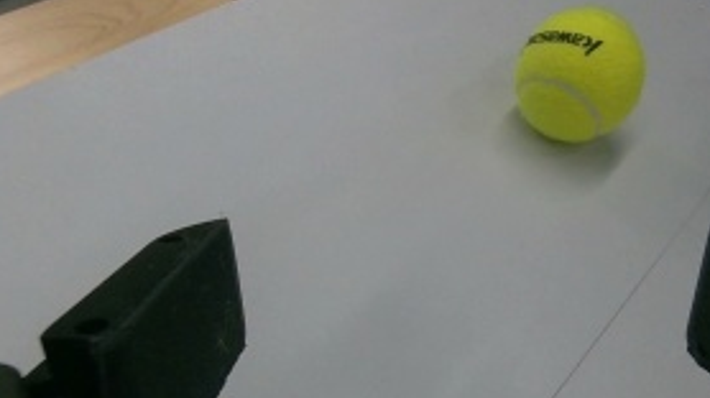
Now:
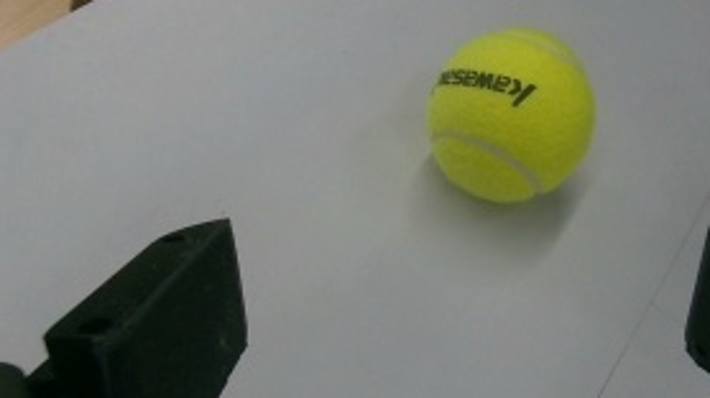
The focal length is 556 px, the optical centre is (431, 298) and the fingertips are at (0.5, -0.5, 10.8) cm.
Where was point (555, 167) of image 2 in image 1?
[613, 106]
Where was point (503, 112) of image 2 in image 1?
[577, 59]
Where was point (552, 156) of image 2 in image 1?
[612, 96]
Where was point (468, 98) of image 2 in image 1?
[551, 50]
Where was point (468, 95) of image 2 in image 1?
[551, 48]
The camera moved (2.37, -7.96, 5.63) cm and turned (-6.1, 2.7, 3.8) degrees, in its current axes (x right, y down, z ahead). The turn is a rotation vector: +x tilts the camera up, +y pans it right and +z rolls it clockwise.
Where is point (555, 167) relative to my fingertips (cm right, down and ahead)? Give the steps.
Match in image 1: (613, 106)
Lens distortion: small
With the camera's turn undone = (613, 106) rotated by (6.1, -2.7, -3.8) degrees = (576, 29)
Shift in y = 29 - 167 = -138 px
Pixels from centre = 29 - 298 = -269 px
Depth = (focal length * move down - pixels from centre * move ahead) / shift = (556 * (-7.96) - (-269) * 5.63) / (-138) = (-4425.76 - (-1514.47)) / (-138) = -2911.29 / (-138) = 21.1 cm
Right of the camera = (x - centre x) * depth / focal length = (555 - 431) * 21.1 / 556 = 4.7 cm
Down from the camera = (y - centre y) * depth / focal length = (167 - 298) * 21.1 / 556 = -5.0 cm
From the fingertips = (right, down, depth) - fingertips = (4.7, -5.0, 21.1) - (0.5, -0.5, 10.8) = (4.2, -4.5, 10.3) cm
Would closing now pinch that exact spot? no
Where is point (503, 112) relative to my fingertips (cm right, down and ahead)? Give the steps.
Match in image 1: (577, 59)
Lens distortion: small
With the camera's turn undone = (577, 59) rotated by (6.1, -2.7, -3.8) degrees = (538, -21)
Shift in y = -21 - 112 = -133 px
Pixels from centre = -21 - 298 = -319 px
Depth = (focal length * move down - pixels from centre * move ahead) / shift = (556 * (-7.96) - (-319) * 5.63) / (-133) = (-4425.76 - (-1795.97)) / (-133) = -2629.79 / (-133) = 19.8 cm
Right of the camera = (x - centre x) * depth / focal length = (503 - 431) * 19.8 / 556 = 2.6 cm
Down from the camera = (y - centre y) * depth / focal length = (112 - 298) * 19.8 / 556 = -6.6 cm
From the fingertips = (right, down, depth) - fingertips = (2.6, -6.6, 19.8) - (0.5, -0.5, 10.8) = (2.1, -6.1, 9.0) cm
Would closing now pinch that exact spot? no
